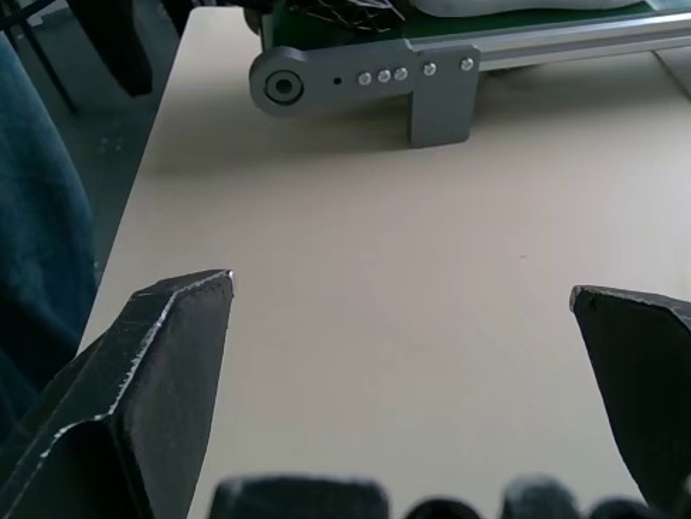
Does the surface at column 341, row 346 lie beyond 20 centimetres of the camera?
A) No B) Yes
B
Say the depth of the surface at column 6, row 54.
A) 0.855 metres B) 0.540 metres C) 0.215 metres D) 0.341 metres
B
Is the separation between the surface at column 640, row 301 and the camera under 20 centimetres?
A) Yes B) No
A
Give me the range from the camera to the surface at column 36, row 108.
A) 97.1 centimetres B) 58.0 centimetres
B
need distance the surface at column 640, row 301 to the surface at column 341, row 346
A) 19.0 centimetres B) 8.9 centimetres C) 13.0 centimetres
A
